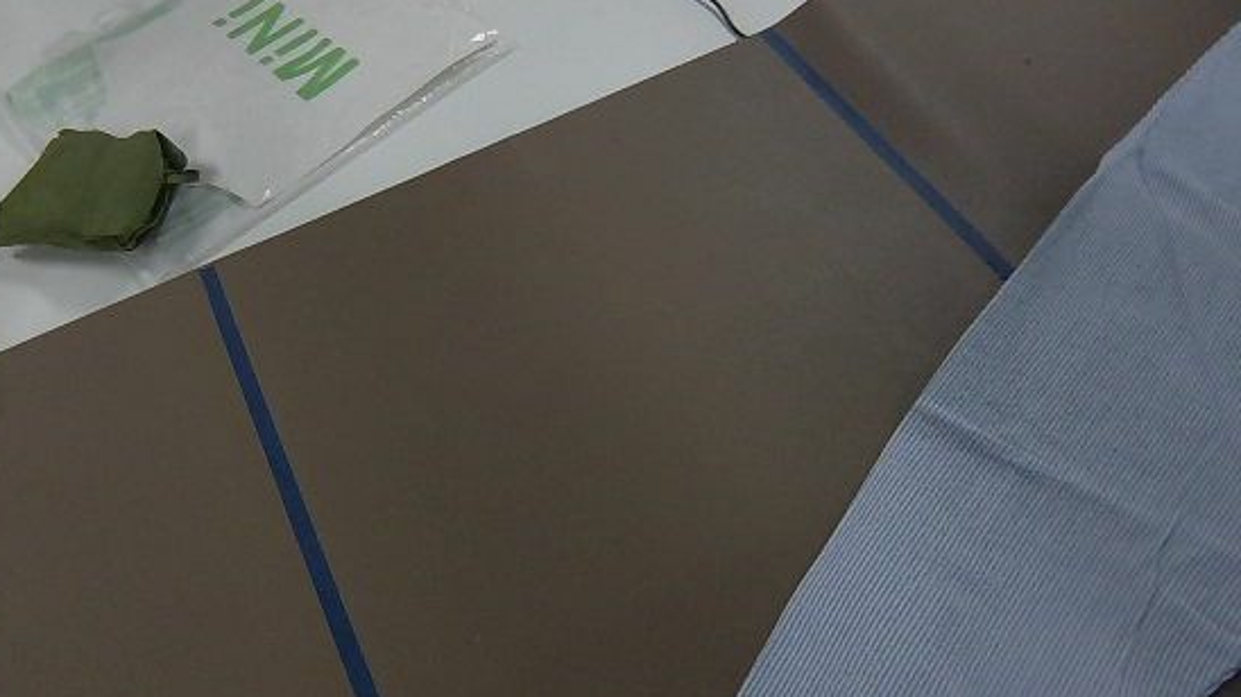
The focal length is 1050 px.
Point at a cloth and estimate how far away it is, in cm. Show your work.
Pixel: (96, 191)
Edges: (15, 188), (171, 192)
Size in the image = √((171 − 15)² + (192 − 188)²) = 156 px
Physical size ≈ 12.2 cm
Depth = focal length × physical size / size in the image = 1050 × 12.2 / 156 = 82.1 cm
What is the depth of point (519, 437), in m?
0.556
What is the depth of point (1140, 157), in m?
0.609
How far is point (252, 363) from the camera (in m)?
0.603
